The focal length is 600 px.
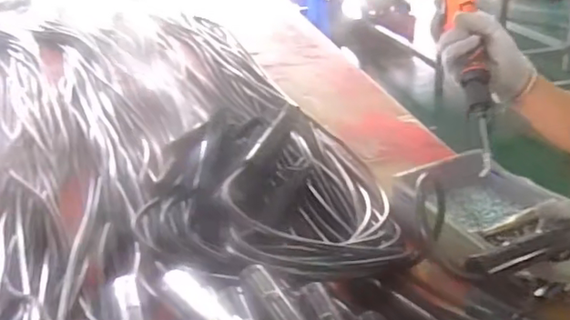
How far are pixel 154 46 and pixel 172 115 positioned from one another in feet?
1.475

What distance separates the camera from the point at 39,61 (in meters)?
1.481

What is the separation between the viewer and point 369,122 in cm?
113.8

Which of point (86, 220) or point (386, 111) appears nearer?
point (86, 220)

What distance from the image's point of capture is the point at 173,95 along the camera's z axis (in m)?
1.270

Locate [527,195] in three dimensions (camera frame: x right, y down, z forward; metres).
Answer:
(0.331, 0.048, 0.825)

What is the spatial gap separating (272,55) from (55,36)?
2.025 ft

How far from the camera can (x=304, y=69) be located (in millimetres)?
1429

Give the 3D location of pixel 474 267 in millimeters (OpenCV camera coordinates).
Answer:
(174, 99, 555)

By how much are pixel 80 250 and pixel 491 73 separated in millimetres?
583

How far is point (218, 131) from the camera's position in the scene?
87.4 cm

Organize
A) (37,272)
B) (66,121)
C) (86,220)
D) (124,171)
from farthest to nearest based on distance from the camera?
(66,121) → (124,171) → (86,220) → (37,272)

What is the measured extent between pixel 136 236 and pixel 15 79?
0.782 m

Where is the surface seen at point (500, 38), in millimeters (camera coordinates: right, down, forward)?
(282, -159, 792)

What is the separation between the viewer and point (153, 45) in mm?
1559

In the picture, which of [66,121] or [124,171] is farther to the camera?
[66,121]

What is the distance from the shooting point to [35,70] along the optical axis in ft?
4.644

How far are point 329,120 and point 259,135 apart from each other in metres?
0.331

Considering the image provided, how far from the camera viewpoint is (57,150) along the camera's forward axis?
1.034m

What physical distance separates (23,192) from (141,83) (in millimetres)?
507

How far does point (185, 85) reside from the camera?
4.313 ft

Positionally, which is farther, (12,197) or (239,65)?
(239,65)

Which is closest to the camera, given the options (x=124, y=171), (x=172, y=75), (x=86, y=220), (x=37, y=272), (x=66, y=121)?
(x=37, y=272)
